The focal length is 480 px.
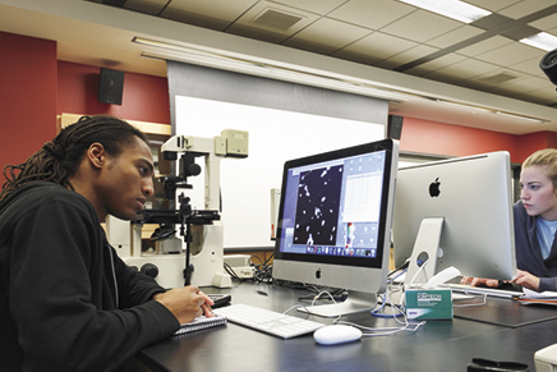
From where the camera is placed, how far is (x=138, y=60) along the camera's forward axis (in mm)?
4560

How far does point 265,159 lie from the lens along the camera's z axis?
499 centimetres

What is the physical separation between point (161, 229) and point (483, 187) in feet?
4.32

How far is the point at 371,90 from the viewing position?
17.8ft

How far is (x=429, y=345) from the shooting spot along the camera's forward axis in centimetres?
93

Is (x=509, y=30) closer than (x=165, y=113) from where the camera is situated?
Yes

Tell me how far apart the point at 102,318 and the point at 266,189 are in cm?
409

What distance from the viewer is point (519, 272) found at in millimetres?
1656

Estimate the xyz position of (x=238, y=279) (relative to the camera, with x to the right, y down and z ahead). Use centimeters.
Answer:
(-18, 45, 228)

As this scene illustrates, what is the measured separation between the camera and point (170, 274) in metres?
2.08

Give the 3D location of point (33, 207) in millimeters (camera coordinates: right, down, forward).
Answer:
(-430, 43, 922)

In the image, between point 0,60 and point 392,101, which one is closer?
point 0,60

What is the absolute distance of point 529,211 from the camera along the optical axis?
201 cm

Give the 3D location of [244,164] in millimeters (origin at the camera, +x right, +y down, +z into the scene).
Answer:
(-317, -206, 4875)

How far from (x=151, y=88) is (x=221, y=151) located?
2.84 metres

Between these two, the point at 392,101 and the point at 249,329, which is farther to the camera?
the point at 392,101

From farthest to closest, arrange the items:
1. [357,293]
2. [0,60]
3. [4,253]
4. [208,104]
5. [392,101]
[392,101], [208,104], [0,60], [357,293], [4,253]

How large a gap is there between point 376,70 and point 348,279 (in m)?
4.36

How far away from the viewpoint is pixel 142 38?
4125 mm

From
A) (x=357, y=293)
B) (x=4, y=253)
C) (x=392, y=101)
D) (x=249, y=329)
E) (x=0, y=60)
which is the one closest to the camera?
(x=4, y=253)

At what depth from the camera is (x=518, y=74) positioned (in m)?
5.30

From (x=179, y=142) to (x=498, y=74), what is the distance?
14.5 feet

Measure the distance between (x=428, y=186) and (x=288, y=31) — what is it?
322 centimetres
